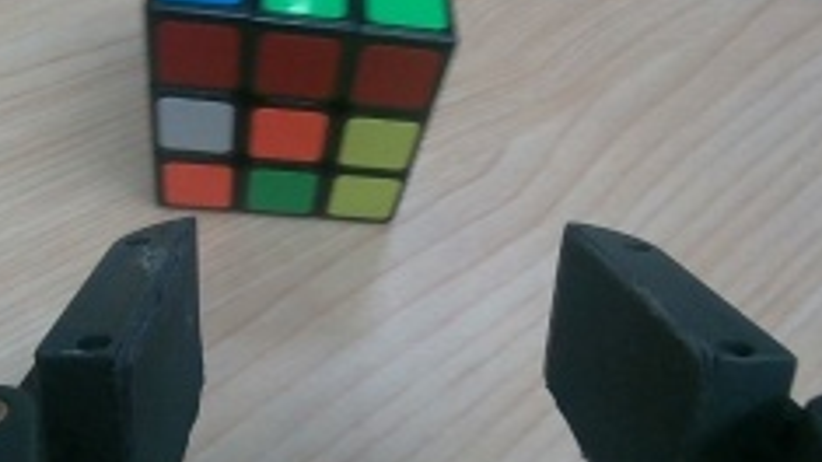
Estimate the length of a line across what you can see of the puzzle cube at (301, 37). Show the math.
Physical span ≈ 5.4 cm
Endpoints: (147, 18), (449, 57)
Apparent span = √((449 - 147)² + (57 - 18)²) = 305 px
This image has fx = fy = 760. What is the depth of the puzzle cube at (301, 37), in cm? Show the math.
Distance from the camera = focal length × physical span / apparent span = 760 × 5.4 / 305 = 13.5 cm
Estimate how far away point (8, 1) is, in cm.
20.7
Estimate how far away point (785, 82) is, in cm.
22.9
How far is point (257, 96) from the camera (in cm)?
14.6
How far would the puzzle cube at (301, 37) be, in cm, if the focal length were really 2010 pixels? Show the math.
Distance from the camera = focal length × physical span / apparent span = 2010 × 5.4 / 305 = 35.6 cm
